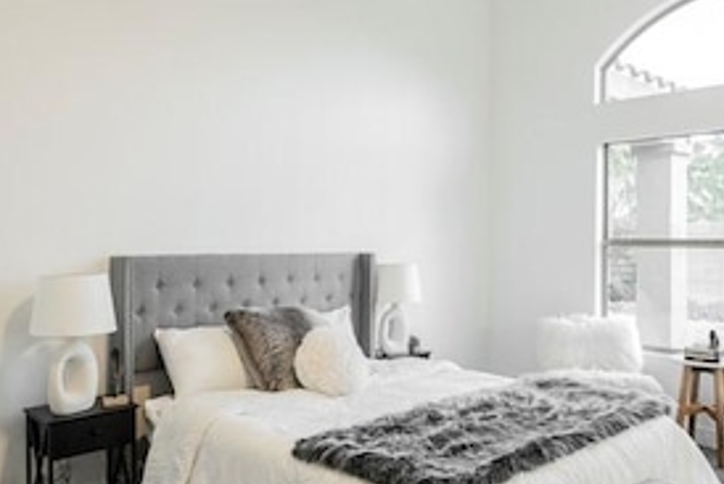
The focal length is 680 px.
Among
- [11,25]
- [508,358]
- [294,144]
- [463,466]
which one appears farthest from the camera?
[508,358]

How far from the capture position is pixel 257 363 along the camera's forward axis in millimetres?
3291

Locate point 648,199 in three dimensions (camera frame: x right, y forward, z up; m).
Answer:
(2.02, 4.80, 0.29)

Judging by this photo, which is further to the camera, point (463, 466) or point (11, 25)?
point (11, 25)

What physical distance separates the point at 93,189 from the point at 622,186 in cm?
355

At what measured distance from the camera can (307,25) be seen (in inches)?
167

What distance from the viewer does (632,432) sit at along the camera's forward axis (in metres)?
2.60

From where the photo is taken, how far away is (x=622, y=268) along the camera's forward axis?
16.1 ft

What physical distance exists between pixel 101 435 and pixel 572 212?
3492mm

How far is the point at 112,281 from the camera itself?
11.1 feet

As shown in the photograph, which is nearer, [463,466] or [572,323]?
[463,466]

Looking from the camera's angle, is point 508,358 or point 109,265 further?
point 508,358

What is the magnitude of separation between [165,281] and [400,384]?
131cm

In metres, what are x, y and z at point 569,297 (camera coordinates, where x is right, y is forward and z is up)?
(1.52, 5.00, -0.41)

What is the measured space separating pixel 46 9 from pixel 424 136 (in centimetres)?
264

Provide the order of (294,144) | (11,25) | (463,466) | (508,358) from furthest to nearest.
(508,358)
(294,144)
(11,25)
(463,466)

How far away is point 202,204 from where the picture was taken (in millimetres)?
3765

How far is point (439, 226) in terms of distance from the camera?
16.7ft

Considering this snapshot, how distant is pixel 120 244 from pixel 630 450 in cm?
251

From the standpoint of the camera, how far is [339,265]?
430 cm

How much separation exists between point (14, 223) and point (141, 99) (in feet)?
2.90

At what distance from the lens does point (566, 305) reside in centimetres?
501

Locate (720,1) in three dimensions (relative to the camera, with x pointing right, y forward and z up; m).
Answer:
(2.35, 4.47, 1.58)
